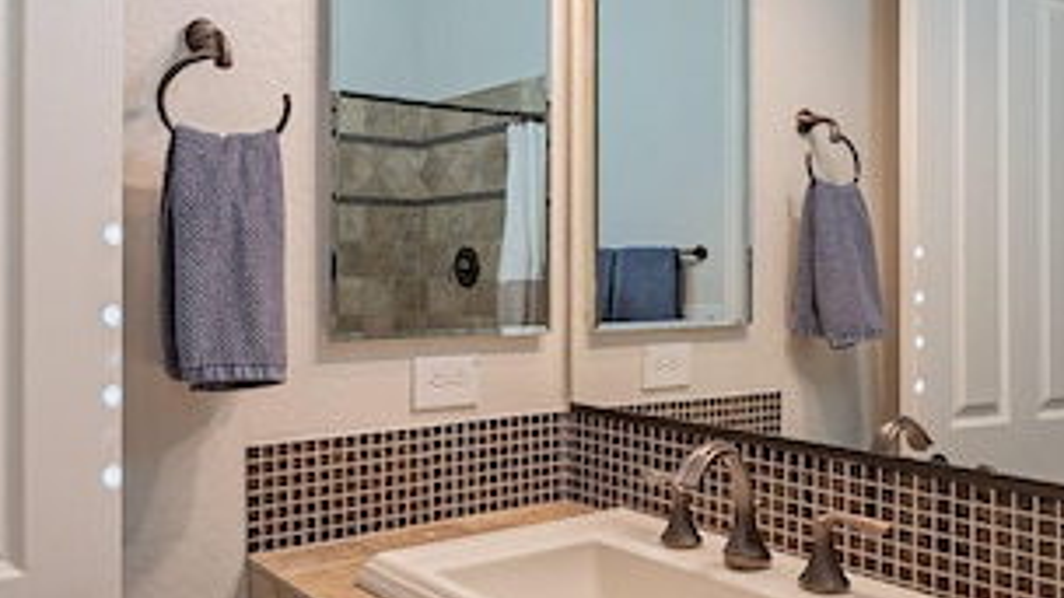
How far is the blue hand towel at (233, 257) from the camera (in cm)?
123.6
